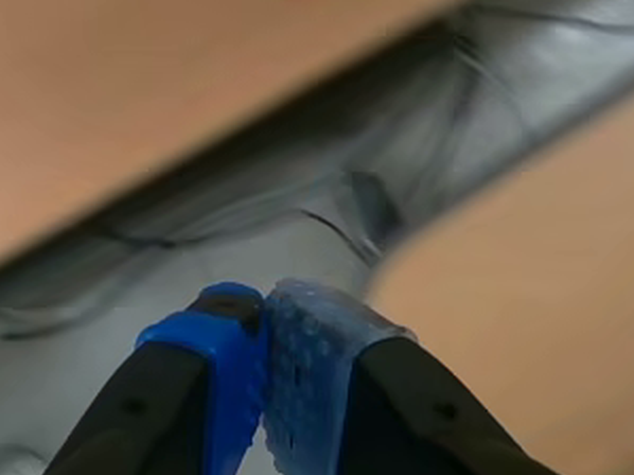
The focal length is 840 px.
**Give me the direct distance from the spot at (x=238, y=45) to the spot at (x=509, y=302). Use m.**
0.173 metres

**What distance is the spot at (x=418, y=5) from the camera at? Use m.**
0.400 metres

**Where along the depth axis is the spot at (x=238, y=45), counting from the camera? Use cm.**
39.8 centimetres

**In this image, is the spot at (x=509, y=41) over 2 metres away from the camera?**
no

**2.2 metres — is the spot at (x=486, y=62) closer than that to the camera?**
yes

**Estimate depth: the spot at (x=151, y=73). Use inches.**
15.6 inches

